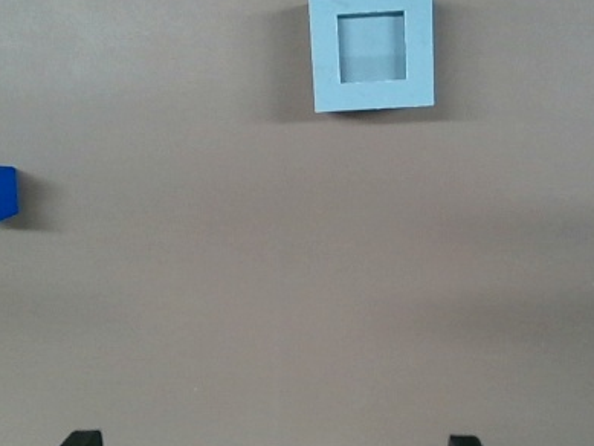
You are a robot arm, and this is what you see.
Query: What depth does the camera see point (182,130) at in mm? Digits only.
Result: 538
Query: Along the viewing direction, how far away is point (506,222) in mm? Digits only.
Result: 533
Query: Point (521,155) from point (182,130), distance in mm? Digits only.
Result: 306
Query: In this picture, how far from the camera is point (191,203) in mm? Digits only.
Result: 551
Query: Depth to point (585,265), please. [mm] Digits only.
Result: 536
